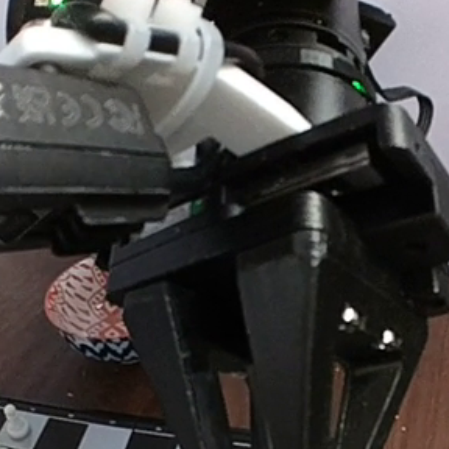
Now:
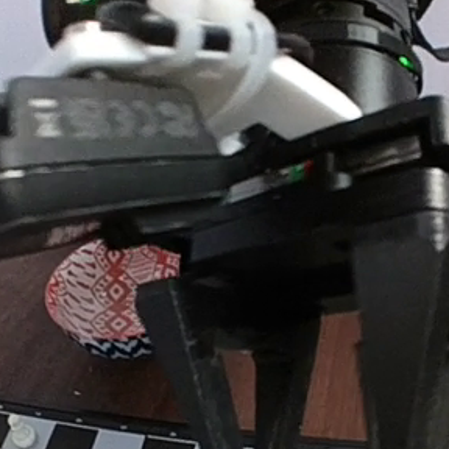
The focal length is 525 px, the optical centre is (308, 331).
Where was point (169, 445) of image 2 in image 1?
[154, 438]
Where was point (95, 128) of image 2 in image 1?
moved
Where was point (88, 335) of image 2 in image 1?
[83, 336]
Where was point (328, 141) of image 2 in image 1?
moved
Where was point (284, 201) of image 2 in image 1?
moved
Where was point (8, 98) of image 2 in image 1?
moved
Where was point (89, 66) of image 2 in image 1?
moved
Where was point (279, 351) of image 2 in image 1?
moved
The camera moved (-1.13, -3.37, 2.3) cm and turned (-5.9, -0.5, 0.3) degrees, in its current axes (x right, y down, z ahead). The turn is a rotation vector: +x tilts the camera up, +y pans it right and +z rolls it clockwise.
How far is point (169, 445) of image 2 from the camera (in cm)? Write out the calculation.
Match in image 1: (154, 438)
Lens distortion: too large to triangulate
Depth ~ 30.7 cm
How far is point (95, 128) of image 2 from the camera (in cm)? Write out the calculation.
Match in image 1: it moved, so can't triangulate
Depth ~ 6.7 cm
